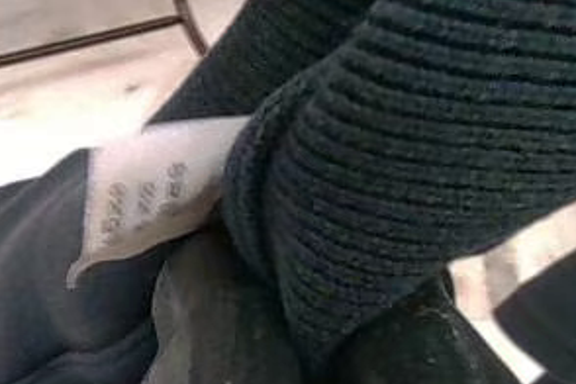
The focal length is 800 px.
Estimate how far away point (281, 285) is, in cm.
6.8
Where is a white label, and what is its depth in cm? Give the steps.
Location: (144, 212)
Edges: (128, 136), (175, 238)
Span in the image = √((175 - 128)² + (238 - 136)²) = 112 px
Real span ≈ 1.2 cm
Depth = focal length · real span / span in the image = 800 · 1.2 / 112 = 8.6 cm
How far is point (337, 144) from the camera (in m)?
0.06
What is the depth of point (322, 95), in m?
0.06
